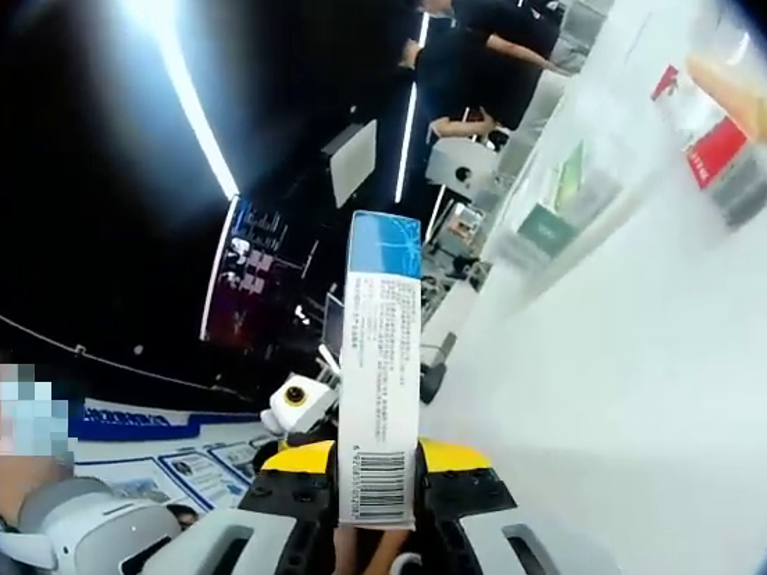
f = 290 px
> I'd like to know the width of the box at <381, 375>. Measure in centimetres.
2.9
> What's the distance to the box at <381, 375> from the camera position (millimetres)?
107
